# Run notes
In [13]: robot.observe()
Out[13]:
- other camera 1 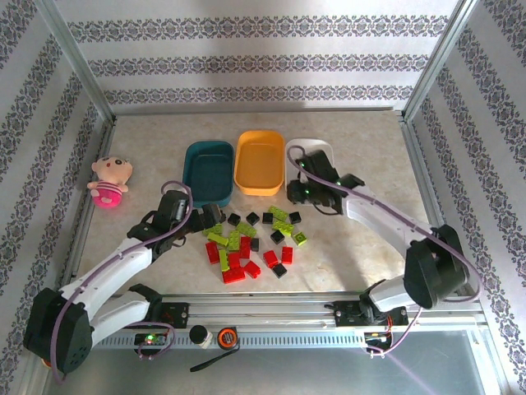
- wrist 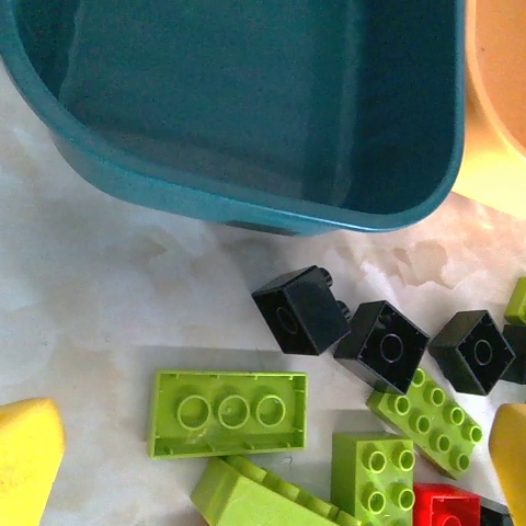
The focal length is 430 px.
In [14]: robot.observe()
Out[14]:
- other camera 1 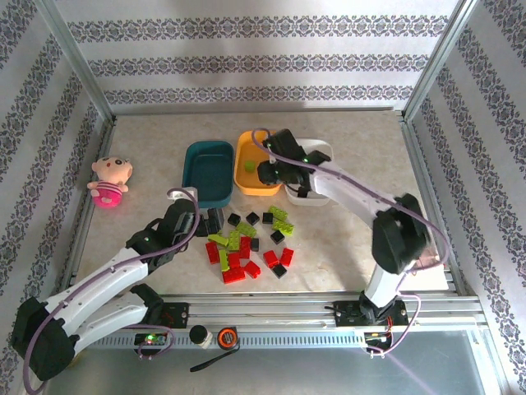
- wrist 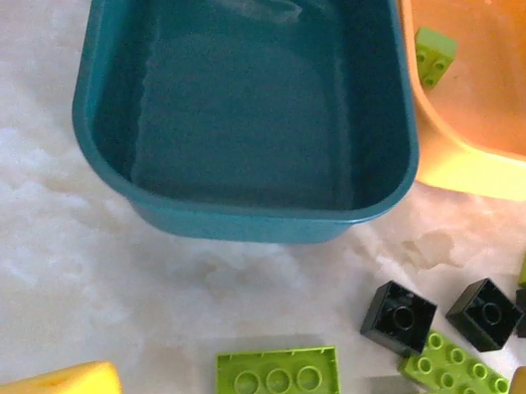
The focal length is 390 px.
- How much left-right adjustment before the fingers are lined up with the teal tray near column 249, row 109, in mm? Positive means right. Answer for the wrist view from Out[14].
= -44
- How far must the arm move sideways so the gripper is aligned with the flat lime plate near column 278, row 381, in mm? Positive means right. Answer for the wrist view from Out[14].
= -18
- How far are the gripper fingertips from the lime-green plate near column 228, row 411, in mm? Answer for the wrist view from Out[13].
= 82
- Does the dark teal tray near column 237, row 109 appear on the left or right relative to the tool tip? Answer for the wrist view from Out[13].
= left
